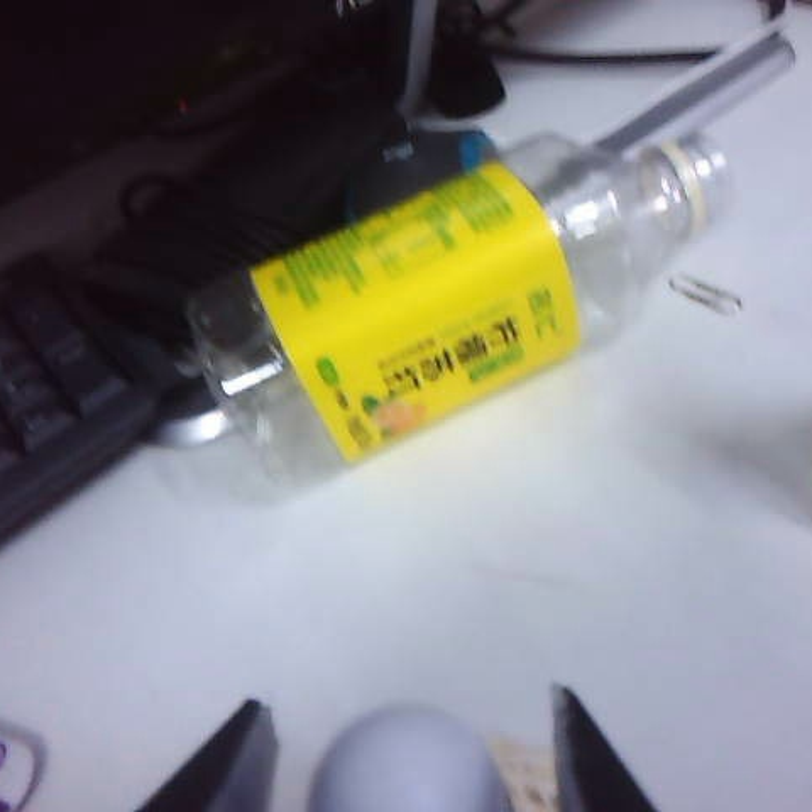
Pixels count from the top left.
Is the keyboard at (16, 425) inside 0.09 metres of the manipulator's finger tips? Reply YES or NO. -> NO.
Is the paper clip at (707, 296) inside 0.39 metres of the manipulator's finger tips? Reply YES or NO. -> YES.
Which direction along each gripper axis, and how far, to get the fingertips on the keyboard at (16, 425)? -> Left 0.144 metres, down 0.047 metres, forward 0.150 metres.
